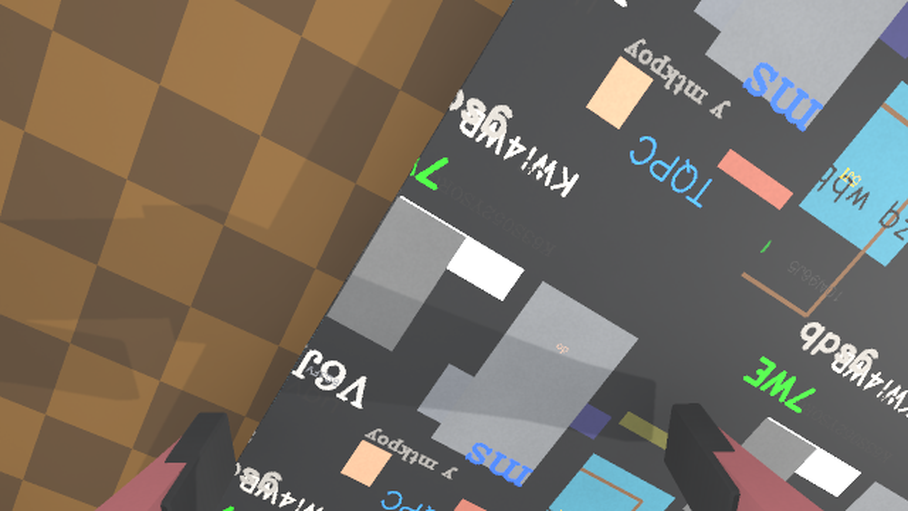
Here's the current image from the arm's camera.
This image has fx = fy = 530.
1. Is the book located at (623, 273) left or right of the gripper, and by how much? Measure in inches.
1.5 in right
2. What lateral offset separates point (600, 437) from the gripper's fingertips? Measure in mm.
38 mm right
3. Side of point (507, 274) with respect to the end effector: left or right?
Right
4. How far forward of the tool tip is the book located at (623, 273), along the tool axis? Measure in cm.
0.7 cm
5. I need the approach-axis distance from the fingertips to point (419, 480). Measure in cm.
0.5 cm
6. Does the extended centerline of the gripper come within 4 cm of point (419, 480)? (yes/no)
Yes
